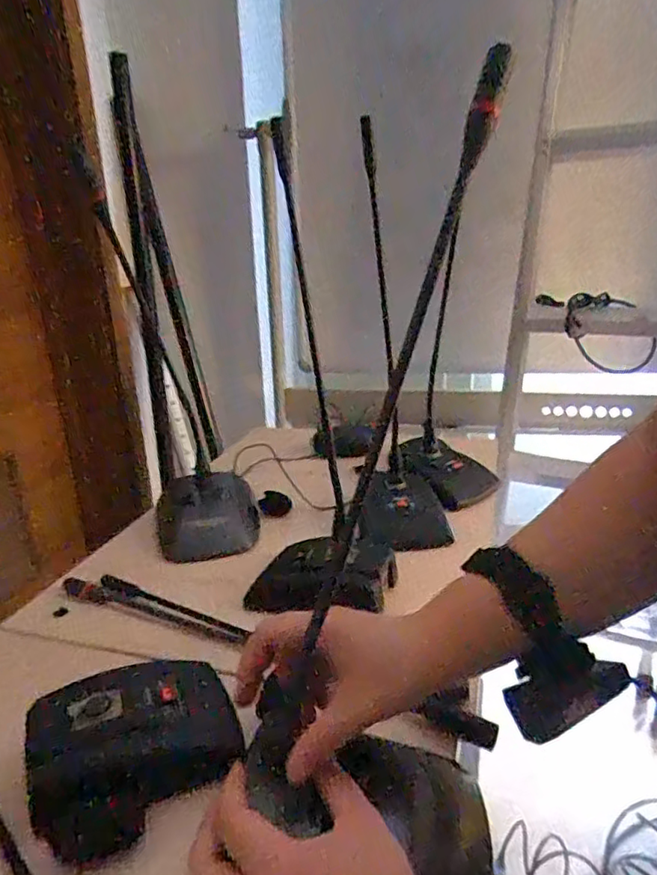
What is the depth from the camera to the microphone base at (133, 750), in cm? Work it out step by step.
Edges: (24, 751), (243, 751)
Physical size across the line of sight ≈ 14.5 cm
Size in the image = 243 - 24 = 219 px
Focal length ≈ 580 px
Depth = focal length · physical size / size in the image = 580 · 14.5 / 219 = 38.4 cm
